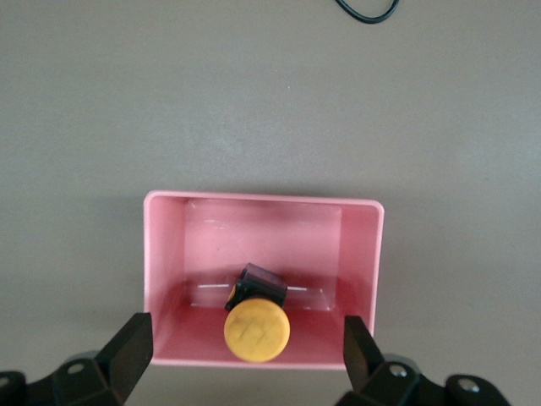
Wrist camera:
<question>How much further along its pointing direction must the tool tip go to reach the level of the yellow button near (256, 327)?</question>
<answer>approximately 1 inch</answer>
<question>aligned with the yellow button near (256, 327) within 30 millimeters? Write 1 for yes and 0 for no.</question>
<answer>1</answer>
